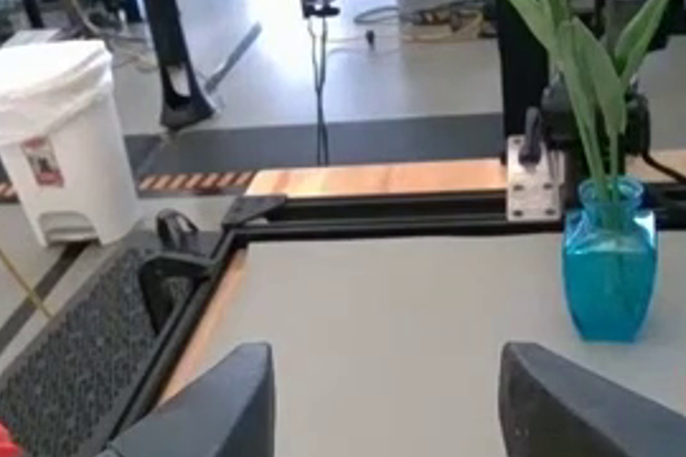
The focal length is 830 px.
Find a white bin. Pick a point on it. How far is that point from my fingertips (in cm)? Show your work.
Where the fingertips would meet: at (390, 395), depth ~ 11.0 cm
White bin: at (39, 87), depth ~ 232.8 cm
Ahead = object depth - fingertip depth = 232.8 - 11.0 = 221.8 cm
Right of the fingertips ~ -78.9 cm
Down from the fingertips ~ -48.5 cm
Total distance = sqrt(ahead**2 + right**2 + down**2) = sqrt(221.8**2 + (-78.9)**2 + (-48.5)**2) = 240.4 cm
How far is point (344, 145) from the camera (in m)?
2.968
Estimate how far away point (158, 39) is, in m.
3.366
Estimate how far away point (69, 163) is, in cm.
249.2
